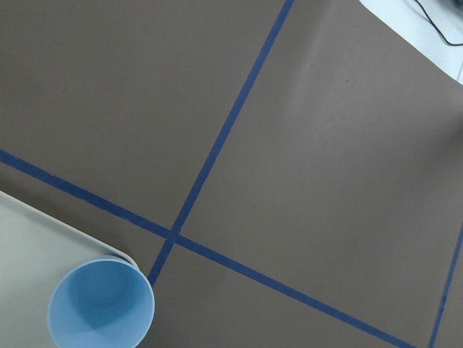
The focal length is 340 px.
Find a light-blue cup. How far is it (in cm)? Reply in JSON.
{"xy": [102, 304], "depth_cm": 32.2}
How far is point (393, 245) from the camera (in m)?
0.461
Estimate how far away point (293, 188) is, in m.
0.413
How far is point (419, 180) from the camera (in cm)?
48.5
